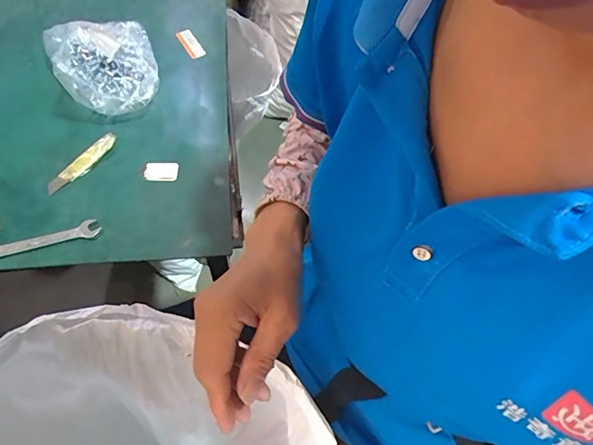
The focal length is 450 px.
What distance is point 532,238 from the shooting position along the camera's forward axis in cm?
15.7

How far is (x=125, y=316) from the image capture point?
0.454 metres

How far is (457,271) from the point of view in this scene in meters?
0.230

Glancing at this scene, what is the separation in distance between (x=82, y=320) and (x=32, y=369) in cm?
7.9

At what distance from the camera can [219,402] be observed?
11.53 inches

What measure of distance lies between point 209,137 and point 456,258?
0.465m

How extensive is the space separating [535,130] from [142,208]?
47.6cm

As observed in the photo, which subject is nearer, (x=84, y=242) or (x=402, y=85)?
(x=402, y=85)

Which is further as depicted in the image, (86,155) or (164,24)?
(164,24)

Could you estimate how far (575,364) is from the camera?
198 millimetres

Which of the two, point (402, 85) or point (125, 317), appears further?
point (125, 317)

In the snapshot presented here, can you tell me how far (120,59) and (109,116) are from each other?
0.102m

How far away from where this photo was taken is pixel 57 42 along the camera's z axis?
0.703 m

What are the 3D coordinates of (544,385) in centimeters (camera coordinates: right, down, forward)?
(11.7, 7.7, 21.6)

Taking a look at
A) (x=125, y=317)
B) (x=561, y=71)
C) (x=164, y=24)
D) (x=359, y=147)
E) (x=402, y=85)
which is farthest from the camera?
(x=164, y=24)

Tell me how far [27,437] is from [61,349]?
0.122 metres

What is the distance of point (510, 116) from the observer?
17.3cm

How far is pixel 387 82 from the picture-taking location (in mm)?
209

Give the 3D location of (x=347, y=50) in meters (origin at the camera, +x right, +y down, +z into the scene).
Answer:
(0.030, -0.102, 0.268)

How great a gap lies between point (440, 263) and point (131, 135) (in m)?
0.519

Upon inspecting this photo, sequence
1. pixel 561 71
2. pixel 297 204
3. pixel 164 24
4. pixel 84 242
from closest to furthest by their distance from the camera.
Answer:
pixel 561 71 → pixel 297 204 → pixel 84 242 → pixel 164 24

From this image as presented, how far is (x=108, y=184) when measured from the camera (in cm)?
56.7

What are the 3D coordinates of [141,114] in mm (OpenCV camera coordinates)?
(-230, -161, 654)
